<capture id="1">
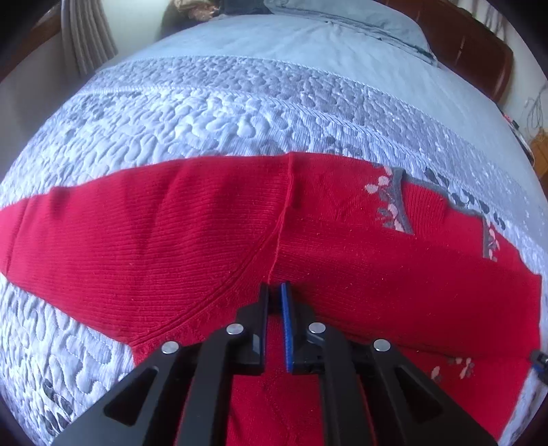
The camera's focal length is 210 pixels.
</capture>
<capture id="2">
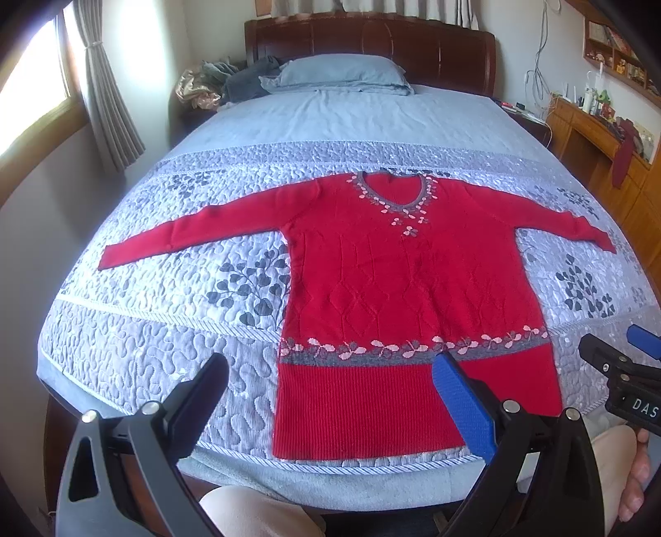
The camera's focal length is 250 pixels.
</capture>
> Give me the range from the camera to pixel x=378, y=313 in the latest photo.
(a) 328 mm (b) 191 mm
a
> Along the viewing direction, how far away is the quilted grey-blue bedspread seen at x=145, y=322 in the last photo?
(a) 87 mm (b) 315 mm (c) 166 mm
b
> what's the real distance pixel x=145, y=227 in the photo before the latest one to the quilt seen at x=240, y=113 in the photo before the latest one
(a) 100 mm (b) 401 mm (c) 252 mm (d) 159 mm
d
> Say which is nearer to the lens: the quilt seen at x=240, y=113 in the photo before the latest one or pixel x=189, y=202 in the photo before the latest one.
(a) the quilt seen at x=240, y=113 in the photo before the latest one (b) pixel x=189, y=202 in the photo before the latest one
b
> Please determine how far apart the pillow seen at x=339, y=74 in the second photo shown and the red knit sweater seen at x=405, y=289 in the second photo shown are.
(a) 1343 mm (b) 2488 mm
a
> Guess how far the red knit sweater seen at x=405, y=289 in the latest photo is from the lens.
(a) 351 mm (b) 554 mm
a
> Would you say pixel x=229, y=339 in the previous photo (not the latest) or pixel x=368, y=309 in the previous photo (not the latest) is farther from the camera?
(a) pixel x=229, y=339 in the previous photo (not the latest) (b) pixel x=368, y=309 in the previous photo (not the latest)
b
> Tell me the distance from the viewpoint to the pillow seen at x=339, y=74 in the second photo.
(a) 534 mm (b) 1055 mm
b
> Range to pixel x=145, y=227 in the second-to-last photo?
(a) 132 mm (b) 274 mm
a
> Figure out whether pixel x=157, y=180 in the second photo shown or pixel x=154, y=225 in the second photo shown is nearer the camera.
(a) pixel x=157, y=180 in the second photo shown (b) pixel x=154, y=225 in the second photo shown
b
